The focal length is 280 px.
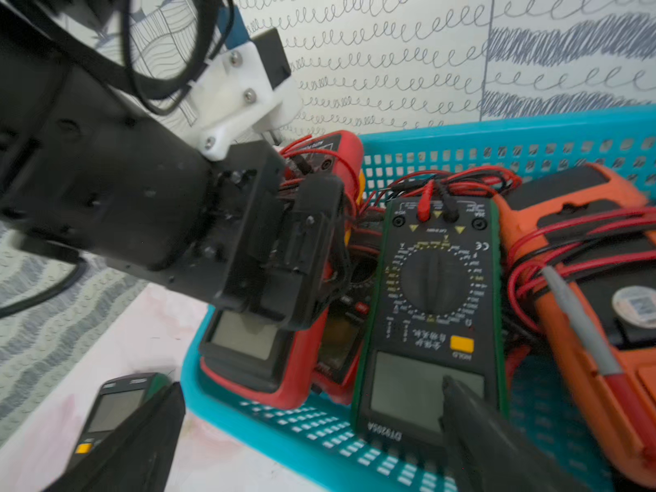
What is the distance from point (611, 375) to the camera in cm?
13.9

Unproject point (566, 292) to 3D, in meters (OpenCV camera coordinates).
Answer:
(0.129, 0.024, 0.161)

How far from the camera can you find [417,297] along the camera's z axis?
19.4 cm

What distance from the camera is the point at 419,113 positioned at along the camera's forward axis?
366 millimetres

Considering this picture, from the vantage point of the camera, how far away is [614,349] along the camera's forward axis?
0.15m

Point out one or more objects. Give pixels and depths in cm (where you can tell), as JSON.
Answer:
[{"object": "red multimeter", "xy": [253, 358]}, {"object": "turquoise basket", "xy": [513, 131], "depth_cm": 23.2}, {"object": "green-edged multimeter", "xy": [431, 306], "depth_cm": 18.8}]

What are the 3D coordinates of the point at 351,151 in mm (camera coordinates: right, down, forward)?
(17, -68, 213)

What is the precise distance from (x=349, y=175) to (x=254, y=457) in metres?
0.25

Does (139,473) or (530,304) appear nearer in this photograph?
(139,473)

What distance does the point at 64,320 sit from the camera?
0.39m

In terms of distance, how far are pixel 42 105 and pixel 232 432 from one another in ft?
0.56

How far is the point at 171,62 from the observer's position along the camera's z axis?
1.337ft

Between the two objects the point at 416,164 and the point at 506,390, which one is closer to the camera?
the point at 506,390

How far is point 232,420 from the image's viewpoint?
167 millimetres

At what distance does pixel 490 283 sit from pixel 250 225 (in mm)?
158

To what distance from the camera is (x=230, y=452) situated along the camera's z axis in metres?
0.26

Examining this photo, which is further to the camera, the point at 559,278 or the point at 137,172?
the point at 559,278

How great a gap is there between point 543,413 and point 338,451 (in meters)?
0.15
